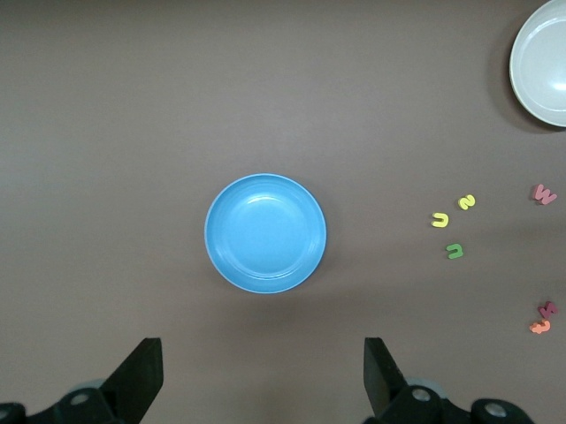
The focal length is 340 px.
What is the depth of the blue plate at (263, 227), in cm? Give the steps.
Actual span ≈ 19.7 cm
Edge pixels: (204, 233), (325, 233)
Span in the image = 325 - 204 = 121 px
Distance from the camera = focal length * actual span / span in the image = 340 * 19.7 / 121 = 55.4 cm
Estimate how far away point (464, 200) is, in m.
0.561
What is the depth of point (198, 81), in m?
0.557
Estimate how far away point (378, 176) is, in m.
0.566
